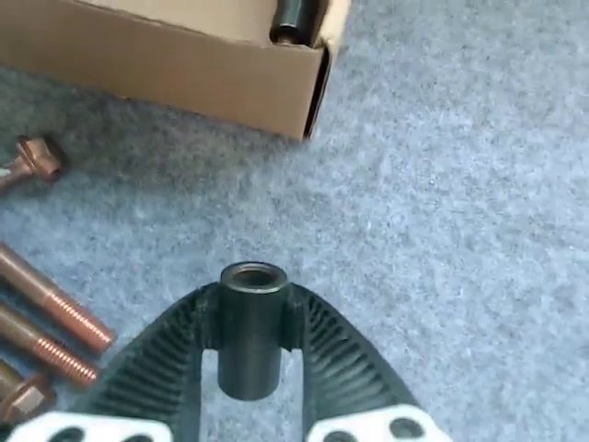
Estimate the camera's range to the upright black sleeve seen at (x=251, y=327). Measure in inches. Approx. 4.4 in
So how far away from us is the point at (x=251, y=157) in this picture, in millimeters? Approx. 176 mm
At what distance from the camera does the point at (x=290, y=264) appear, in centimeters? Approx. 16.7 cm
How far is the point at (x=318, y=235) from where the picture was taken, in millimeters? Approx. 171 mm
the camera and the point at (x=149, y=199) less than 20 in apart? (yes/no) Yes
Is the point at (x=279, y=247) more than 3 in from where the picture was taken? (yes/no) Yes
